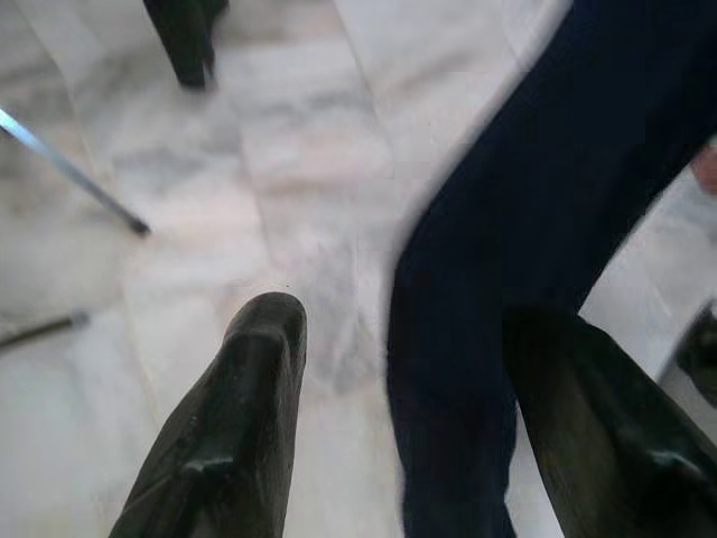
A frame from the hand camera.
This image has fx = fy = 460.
depth of pixel (43,428)
=> 75 centimetres
How far is pixel (313,104) from where the picture was taken?
=> 96 centimetres
Compute the norm of the vector from pixel (363,345) to pixel (216,296).
=> 28 centimetres
Is pixel (363,345) at less than 100 centimetres from the camera? (yes/no)
=> yes
How far from the camera would you say pixel (58,189) is?
=> 92 centimetres
What's the distance to pixel (216,296) from the camera position?
=> 80 centimetres
